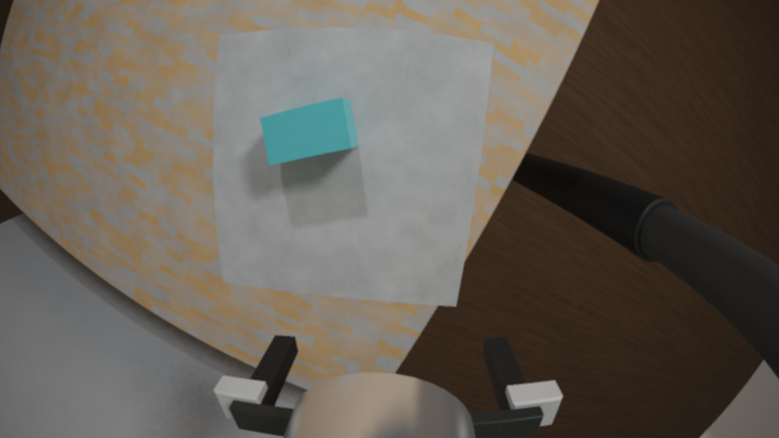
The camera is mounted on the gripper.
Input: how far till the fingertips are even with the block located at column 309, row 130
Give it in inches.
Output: Around 6.2 in forward.
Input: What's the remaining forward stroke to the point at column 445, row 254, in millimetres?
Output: Around 212 mm forward.
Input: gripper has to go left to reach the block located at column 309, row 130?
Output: yes
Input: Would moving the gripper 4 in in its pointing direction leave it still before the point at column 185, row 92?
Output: yes
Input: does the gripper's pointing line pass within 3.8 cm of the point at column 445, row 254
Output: no
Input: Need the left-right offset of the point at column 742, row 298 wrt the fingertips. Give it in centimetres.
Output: Approximately 29.1 cm to the right.
